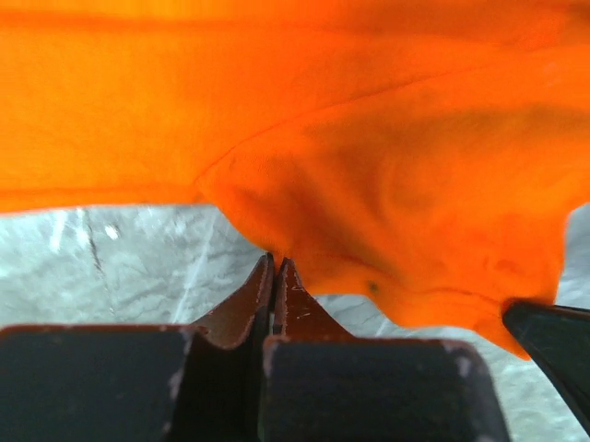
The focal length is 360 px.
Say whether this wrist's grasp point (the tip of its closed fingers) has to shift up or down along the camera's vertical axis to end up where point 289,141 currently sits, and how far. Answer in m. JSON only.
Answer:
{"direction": "up", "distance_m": 0.048}

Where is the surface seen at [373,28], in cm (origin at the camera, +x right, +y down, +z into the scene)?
(2.7, -6.6, 12.2)

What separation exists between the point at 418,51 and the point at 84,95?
114mm

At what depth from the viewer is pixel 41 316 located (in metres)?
0.150

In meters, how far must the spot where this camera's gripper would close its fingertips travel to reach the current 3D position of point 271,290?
0.041

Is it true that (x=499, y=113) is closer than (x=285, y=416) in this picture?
No

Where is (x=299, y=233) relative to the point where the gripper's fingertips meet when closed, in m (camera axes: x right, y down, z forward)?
(0.008, -0.013, 0.002)

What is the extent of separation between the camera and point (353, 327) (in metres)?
0.189

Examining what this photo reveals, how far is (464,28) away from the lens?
0.128m

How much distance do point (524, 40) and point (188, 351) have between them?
0.159 metres

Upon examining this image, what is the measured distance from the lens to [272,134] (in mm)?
131

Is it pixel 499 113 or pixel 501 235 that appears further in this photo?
pixel 501 235

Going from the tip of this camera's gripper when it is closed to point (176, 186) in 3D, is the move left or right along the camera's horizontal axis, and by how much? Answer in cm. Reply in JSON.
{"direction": "left", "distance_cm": 3.8}

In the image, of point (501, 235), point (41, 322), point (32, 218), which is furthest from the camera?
point (501, 235)

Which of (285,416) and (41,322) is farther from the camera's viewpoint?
(41,322)

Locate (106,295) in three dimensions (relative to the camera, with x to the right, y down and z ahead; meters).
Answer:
(-0.079, 0.030, 0.151)

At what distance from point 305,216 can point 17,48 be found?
10.7cm

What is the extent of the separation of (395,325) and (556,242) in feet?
0.291

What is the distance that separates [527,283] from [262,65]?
0.157m

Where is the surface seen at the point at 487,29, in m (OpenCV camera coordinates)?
(0.070, -0.070, 0.129)

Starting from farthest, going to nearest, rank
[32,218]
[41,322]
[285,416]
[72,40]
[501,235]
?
1. [501,235]
2. [41,322]
3. [32,218]
4. [72,40]
5. [285,416]

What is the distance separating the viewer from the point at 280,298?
3.96 inches

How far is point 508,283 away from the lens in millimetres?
174

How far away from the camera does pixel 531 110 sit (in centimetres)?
14.1

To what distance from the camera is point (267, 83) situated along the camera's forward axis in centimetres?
12.3

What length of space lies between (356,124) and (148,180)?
7.9cm

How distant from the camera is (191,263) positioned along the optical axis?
153 millimetres
